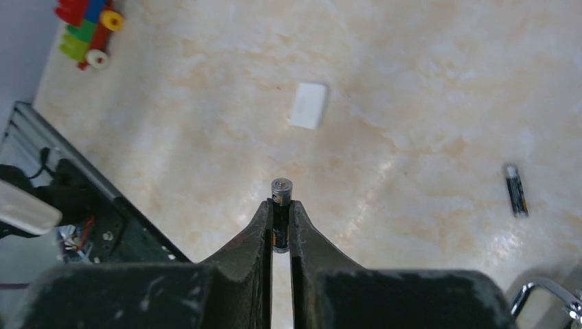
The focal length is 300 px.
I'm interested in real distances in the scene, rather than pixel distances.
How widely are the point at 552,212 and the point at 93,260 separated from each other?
58.0 centimetres

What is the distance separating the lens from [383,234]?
0.29 m

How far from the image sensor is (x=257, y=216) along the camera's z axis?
0.12 meters

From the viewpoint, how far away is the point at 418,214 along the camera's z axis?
276 millimetres

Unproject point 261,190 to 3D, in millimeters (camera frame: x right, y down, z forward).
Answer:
(-35, 28, 349)

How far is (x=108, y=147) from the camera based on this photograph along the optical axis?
1.548 feet

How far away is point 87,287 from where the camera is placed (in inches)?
1.28

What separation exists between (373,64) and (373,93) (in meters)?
0.03

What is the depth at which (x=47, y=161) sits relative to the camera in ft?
1.75

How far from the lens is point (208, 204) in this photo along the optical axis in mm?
382

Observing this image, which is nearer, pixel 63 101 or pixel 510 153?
pixel 510 153

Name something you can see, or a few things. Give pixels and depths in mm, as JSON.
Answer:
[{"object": "battery", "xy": [281, 186], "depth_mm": 137}]

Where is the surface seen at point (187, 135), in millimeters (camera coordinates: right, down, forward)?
(-140, -42, 401)

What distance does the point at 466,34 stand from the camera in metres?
0.26

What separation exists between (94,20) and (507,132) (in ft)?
1.81

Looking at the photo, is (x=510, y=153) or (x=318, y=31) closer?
(x=510, y=153)

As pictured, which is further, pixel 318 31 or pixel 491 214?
pixel 318 31

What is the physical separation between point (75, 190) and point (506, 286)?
55.6 cm
